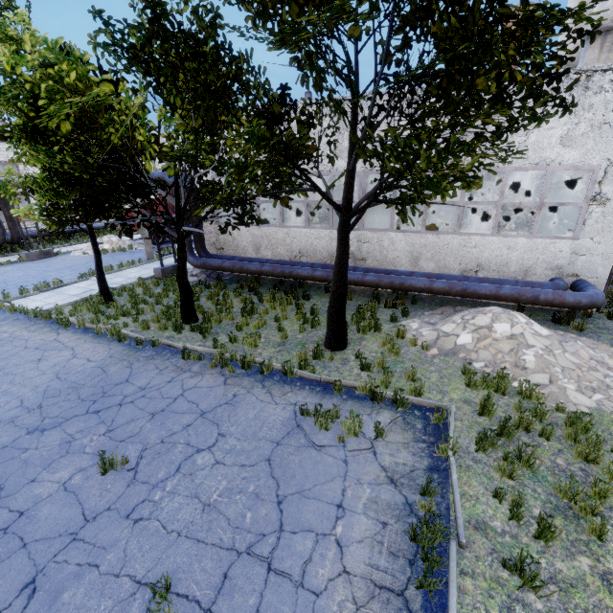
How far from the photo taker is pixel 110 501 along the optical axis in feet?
16.2

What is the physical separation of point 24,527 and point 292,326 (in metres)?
7.84

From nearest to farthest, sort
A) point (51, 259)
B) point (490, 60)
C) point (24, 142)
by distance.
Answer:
point (490, 60) < point (24, 142) < point (51, 259)

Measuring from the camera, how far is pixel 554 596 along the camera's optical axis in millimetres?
3527

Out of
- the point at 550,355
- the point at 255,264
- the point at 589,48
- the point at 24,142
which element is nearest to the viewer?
the point at 550,355

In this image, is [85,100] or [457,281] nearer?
[85,100]

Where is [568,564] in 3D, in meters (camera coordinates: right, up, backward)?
(3.46, -3.41, -4.05)

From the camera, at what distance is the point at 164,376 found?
816 centimetres

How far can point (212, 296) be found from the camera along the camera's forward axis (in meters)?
13.5

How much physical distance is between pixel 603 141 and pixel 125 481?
16.0m

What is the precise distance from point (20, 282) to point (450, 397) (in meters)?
21.3

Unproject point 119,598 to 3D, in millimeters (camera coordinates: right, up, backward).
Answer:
(-2312, -3602, -3785)

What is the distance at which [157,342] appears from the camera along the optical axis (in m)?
9.55

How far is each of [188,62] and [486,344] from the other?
1013cm

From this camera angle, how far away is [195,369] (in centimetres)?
848

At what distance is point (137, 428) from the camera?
6.43 m

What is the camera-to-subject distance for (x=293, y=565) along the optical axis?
159 inches

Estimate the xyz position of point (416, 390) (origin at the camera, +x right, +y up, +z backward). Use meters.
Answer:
(2.53, -1.94, -7.08)

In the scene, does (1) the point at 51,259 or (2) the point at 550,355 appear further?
(1) the point at 51,259

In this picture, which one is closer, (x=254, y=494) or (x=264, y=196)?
(x=254, y=494)

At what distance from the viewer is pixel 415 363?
861 cm

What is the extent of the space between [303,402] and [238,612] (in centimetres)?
382

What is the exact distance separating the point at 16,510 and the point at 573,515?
860 cm
